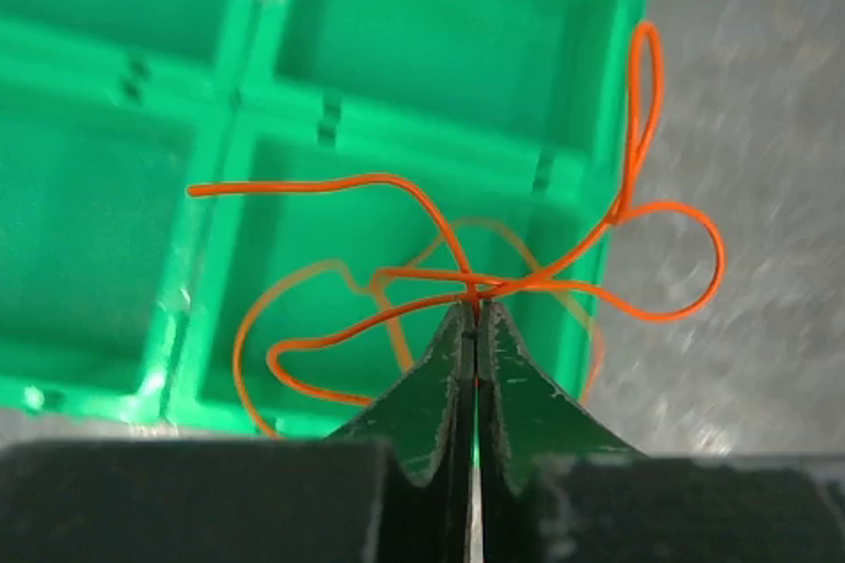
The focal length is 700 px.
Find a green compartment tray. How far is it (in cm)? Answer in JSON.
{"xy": [55, 226], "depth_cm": 30.8}
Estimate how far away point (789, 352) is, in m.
0.409
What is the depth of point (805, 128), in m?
0.426
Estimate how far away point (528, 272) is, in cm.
35.4
